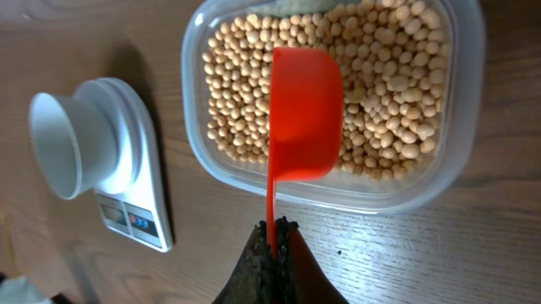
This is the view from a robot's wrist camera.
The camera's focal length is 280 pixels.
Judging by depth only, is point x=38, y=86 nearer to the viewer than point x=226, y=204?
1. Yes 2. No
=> 2
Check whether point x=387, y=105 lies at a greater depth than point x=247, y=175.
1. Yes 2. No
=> 2
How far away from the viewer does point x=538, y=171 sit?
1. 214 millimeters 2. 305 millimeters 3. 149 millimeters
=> 3
